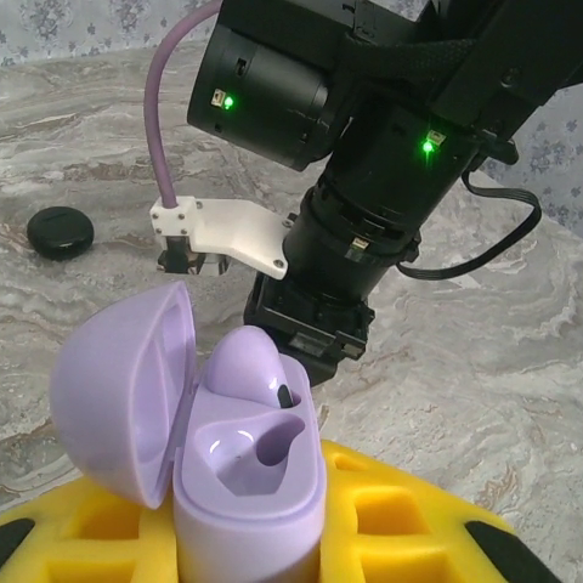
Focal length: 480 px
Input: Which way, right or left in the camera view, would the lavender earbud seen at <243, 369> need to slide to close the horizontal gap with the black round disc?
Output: left
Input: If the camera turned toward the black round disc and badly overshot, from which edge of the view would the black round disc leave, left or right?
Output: right
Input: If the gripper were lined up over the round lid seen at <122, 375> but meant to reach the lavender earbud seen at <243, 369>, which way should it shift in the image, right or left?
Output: right
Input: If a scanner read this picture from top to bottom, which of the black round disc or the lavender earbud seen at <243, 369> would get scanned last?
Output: the lavender earbud
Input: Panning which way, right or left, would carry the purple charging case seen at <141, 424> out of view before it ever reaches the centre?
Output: right
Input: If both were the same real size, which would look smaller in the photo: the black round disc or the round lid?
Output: the black round disc
